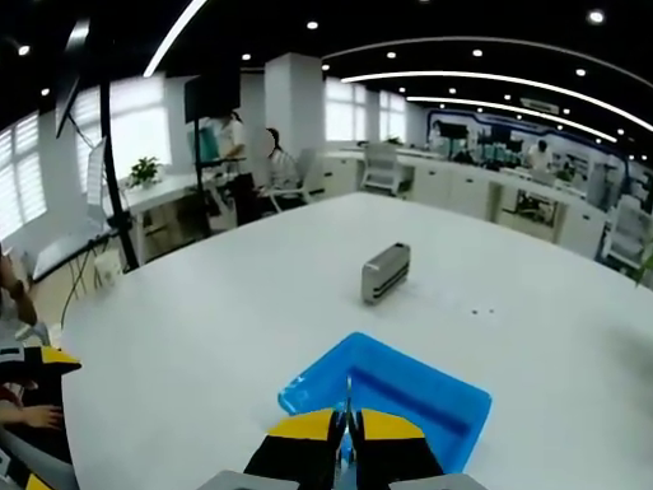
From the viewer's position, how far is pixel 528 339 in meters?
0.308

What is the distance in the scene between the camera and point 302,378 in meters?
0.229

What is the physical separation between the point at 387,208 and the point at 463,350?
68.9cm

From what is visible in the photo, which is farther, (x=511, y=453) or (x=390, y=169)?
(x=390, y=169)

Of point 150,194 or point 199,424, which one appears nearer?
point 199,424

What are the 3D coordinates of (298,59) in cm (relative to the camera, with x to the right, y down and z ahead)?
(-48.1, -293.7, 347.8)

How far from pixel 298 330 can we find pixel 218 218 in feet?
6.942

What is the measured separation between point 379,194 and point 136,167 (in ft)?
9.319

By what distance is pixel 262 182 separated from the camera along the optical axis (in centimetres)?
226.9

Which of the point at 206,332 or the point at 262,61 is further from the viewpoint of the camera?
the point at 262,61

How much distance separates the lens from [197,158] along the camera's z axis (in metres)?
1.586

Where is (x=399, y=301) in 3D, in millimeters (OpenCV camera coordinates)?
(119, 91, 424)

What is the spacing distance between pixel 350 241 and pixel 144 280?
510 mm

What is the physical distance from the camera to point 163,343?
0.337 metres

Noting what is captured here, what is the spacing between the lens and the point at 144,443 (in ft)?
0.599

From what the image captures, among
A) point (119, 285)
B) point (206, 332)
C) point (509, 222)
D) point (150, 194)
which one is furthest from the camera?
point (509, 222)

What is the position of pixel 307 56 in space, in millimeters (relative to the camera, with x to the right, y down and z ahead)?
(-357, -3063, 3565)

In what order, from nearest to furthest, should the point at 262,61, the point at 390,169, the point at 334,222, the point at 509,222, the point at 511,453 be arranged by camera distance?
1. the point at 511,453
2. the point at 334,222
3. the point at 390,169
4. the point at 509,222
5. the point at 262,61

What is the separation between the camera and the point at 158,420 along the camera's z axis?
21.5 cm

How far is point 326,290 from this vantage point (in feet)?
1.512

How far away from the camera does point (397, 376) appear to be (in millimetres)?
254

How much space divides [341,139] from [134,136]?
13.547 feet

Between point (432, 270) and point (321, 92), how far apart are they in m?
4.454
